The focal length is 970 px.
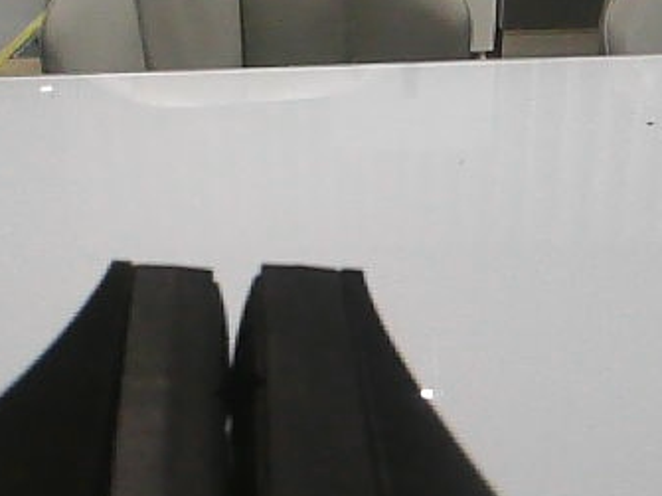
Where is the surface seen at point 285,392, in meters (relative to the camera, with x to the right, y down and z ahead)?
(-0.004, 0.013, 0.092)

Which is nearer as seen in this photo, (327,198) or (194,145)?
(327,198)

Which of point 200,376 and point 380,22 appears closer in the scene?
point 200,376

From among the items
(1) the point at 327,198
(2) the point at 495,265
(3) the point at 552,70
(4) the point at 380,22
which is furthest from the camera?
(4) the point at 380,22

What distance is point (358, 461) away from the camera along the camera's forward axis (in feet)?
0.276

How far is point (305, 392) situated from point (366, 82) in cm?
77.7

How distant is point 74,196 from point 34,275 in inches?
4.33

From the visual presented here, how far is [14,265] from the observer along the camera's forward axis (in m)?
0.553

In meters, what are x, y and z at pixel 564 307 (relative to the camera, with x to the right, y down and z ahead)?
(0.117, 0.029, 0.517)

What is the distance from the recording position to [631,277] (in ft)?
1.784

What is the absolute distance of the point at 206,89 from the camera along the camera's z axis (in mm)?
836

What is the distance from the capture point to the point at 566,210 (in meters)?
0.619

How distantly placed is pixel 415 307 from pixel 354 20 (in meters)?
0.673

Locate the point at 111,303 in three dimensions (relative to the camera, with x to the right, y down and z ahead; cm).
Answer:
(-2.4, 0.6, 10.6)

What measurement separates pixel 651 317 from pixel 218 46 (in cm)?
75.1

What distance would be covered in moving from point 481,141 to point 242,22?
52.2 centimetres

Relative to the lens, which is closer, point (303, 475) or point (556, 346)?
point (303, 475)

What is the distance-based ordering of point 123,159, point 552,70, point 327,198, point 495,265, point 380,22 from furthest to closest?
point 380,22, point 552,70, point 123,159, point 327,198, point 495,265

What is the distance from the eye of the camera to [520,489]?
39.7 centimetres

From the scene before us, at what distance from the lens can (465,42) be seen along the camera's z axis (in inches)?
41.90

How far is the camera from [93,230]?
1.952ft

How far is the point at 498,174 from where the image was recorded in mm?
666

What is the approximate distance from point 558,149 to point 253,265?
0.884 feet
